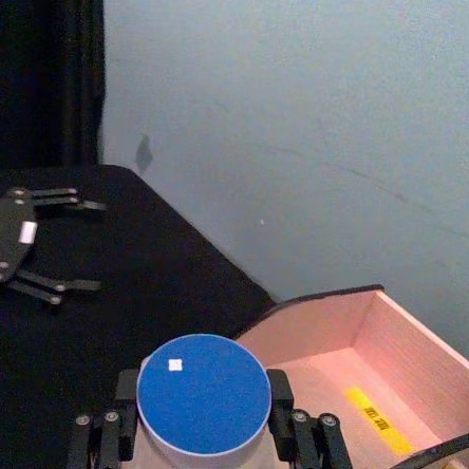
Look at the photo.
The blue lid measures 0.045 m across.
